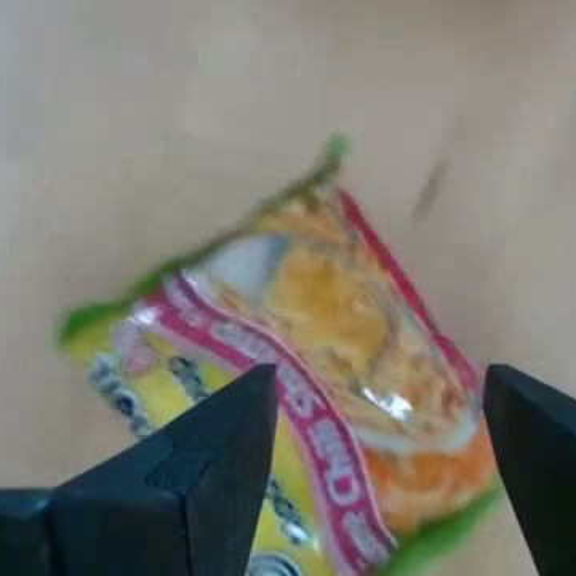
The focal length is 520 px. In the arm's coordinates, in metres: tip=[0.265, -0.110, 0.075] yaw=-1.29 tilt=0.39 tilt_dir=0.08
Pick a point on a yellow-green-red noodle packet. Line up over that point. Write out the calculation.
Yellow-green-red noodle packet: pixel (312, 384)
Spot straight below the gripper: (353, 362)
Error right in the image: about -0.012 m
Error up in the image: about -0.007 m
Image right, in the arm's axes = (cos(yaw), sin(yaw)) = (cos(-1.29), sin(-1.29)) = (0.277, -0.961)
Image up, in the arm's axes = (-sin(yaw), cos(yaw)) = (0.961, 0.277)
Move = error right * image right + error up * image up = -0.012 * (0.277, -0.961) + (-0.007) * (0.961, 0.277) = (-0.010, 0.010) m
New position = tip + move = (0.265, -0.110) + (-0.010, 0.010) = (0.255, -0.100) m
Length of the move = sqrt((-0.010)^2 + 0.010^2) = 0.014 m
Lined up to begin with (within 0.02 m)? 0.014 < 0.02, so yes
